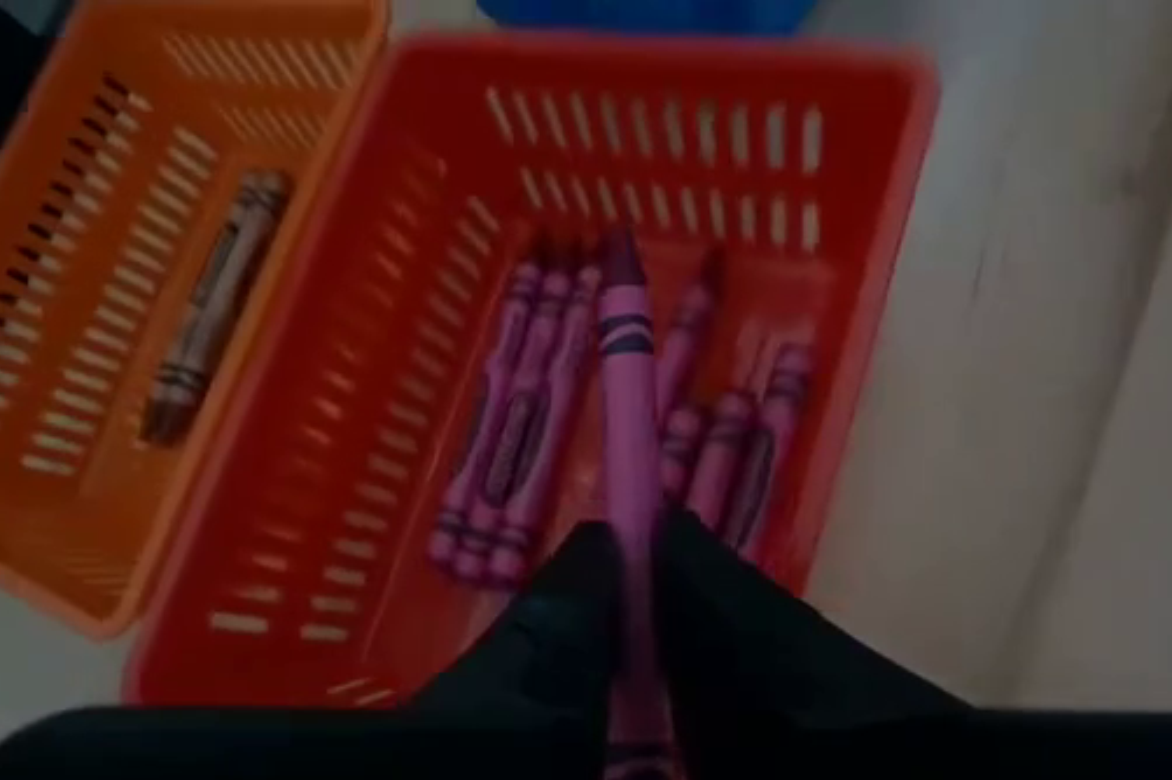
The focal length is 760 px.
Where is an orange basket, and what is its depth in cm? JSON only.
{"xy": [194, 89], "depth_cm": 22.1}
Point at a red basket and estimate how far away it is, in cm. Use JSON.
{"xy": [741, 143], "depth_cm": 15.0}
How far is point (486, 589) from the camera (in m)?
0.18
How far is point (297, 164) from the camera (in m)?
0.24
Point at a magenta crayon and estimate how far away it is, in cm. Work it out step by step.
Position in the image: (521, 293)
Edge pixels: (439, 564), (540, 234)
Apparent span = sqrt((540 - 439)^2 + (564 - 234)^2) = 345 px
True span ≈ 8.6 cm
Depth = focal length * true span / apparent span = 760 * 8.6 / 345 = 18.9 cm
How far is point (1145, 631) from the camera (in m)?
0.14
